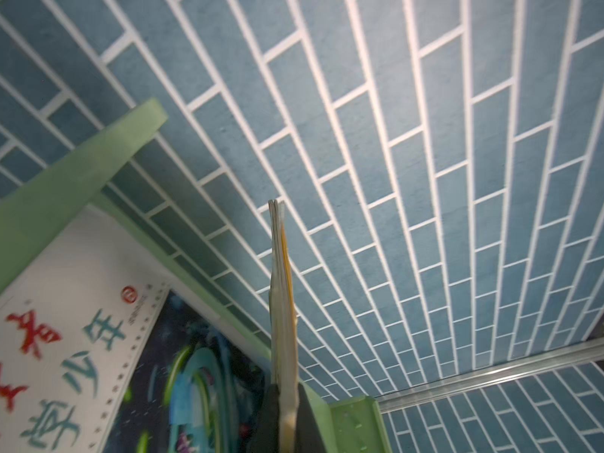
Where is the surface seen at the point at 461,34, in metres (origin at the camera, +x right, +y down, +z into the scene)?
(0.136, -0.153, 0.243)

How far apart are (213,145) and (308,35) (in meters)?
0.13

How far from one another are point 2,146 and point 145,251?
215 mm

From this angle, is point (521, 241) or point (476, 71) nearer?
point (476, 71)

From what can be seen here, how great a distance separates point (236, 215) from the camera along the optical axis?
317mm

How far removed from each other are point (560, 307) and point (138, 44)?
2.528ft

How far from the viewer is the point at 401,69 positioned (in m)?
0.25

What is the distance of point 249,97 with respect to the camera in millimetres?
243

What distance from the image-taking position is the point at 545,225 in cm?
38.7

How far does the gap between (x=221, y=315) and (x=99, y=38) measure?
24.1 centimetres

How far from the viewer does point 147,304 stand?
16.5 centimetres

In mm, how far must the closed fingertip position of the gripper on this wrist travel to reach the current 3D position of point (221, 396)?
144

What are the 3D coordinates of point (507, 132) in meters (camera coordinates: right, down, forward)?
(0.219, -0.093, 0.299)

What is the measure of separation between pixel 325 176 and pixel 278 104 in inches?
3.60

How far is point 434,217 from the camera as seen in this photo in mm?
357

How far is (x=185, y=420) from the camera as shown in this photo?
15.8cm

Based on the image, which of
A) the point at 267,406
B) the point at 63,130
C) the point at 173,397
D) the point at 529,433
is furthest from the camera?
the point at 529,433

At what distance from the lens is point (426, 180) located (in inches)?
12.70

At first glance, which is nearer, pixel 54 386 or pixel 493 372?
pixel 54 386

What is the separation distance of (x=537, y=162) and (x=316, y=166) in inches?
10.30

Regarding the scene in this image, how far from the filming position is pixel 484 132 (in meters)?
0.30

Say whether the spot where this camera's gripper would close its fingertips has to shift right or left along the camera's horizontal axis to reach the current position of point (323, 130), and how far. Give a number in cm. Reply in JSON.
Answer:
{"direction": "right", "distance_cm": 2.8}

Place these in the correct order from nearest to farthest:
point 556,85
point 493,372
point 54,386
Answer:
1. point 54,386
2. point 556,85
3. point 493,372

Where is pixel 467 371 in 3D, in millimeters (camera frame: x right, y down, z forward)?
(443, 366, 688)

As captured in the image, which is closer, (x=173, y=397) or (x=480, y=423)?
(x=173, y=397)

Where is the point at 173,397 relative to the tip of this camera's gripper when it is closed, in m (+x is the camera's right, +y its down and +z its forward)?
(-0.079, 0.049, 0.067)

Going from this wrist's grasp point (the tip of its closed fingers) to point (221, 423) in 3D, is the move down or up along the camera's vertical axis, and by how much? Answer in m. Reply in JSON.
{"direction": "down", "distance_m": 0.088}
